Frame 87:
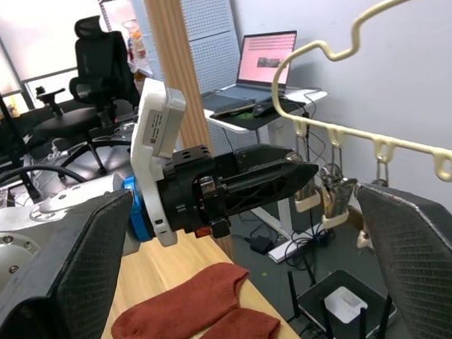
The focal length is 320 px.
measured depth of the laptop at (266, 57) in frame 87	52.7 in
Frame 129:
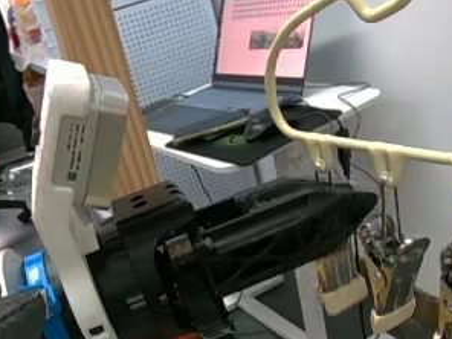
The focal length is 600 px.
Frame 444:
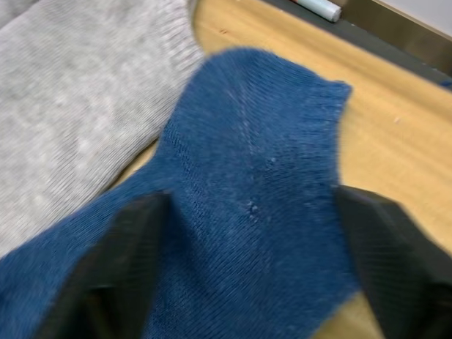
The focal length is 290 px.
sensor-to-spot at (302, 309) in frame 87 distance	43.4 in
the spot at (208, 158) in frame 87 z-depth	9.3 in
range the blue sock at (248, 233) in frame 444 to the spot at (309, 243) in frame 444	0.8 in
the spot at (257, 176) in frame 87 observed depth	9.5 in
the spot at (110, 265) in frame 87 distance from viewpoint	3.4 in
